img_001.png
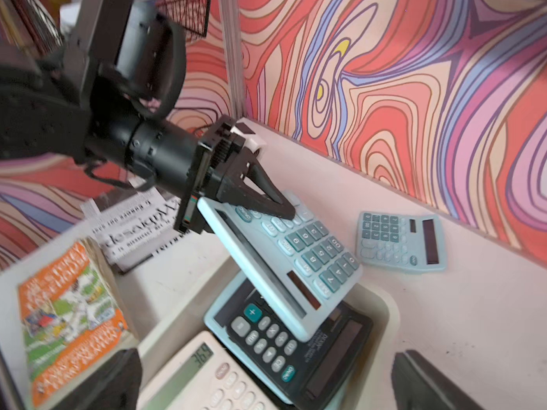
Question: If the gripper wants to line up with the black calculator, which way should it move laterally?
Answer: right

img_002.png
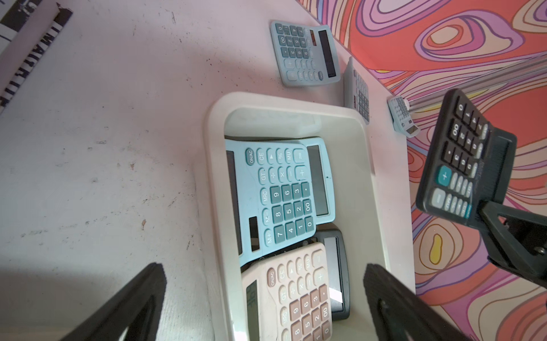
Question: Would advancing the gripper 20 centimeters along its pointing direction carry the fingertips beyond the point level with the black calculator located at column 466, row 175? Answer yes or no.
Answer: yes

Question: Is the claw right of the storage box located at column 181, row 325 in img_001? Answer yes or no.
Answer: yes

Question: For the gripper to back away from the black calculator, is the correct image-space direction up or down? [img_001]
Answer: up

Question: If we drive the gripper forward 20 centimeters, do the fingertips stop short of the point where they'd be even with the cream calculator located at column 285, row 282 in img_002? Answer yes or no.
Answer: no

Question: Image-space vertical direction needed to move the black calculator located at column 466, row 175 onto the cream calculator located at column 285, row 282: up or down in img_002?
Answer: down

